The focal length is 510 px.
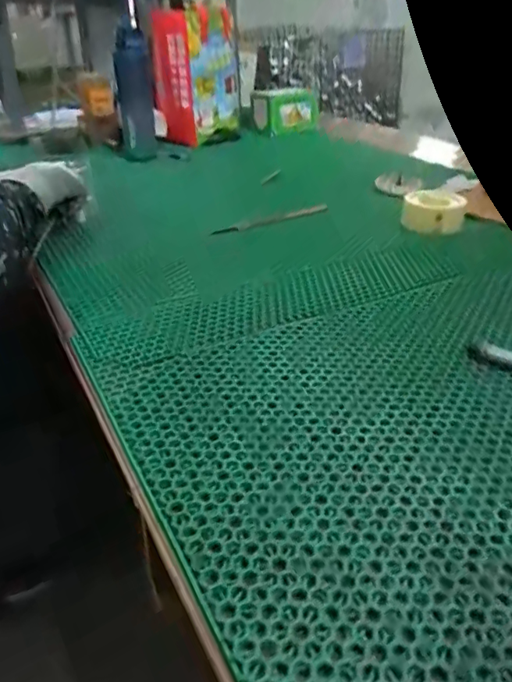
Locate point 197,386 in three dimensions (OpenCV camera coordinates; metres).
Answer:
(-0.055, 0.043, 0.477)

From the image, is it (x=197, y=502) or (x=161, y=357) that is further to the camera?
(x=161, y=357)

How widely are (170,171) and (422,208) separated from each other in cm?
73.5

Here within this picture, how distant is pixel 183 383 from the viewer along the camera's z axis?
0.480 metres

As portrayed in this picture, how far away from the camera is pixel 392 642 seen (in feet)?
0.929

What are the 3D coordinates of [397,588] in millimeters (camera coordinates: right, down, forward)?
(86, 150, 309)

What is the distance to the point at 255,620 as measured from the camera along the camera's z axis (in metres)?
0.293

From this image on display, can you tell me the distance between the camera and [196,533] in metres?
0.342

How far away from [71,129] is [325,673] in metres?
1.548

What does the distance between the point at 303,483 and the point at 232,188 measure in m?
1.201

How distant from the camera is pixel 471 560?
324 mm

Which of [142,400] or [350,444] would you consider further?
[142,400]

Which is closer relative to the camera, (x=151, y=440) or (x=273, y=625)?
(x=273, y=625)

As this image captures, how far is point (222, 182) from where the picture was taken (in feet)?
4.682

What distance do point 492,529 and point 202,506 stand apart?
19.7cm

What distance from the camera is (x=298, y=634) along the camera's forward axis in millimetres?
288

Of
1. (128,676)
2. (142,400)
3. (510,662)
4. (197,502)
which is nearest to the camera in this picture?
(510,662)

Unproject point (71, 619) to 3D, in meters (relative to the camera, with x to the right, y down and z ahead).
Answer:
(-0.249, 0.377, 0.692)

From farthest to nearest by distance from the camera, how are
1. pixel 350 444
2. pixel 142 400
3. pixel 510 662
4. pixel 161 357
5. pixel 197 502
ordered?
pixel 161 357
pixel 142 400
pixel 350 444
pixel 197 502
pixel 510 662

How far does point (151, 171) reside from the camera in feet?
4.091

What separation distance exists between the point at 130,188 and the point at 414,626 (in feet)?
3.641

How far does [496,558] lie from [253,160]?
4.352 ft

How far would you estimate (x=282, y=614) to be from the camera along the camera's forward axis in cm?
29.7
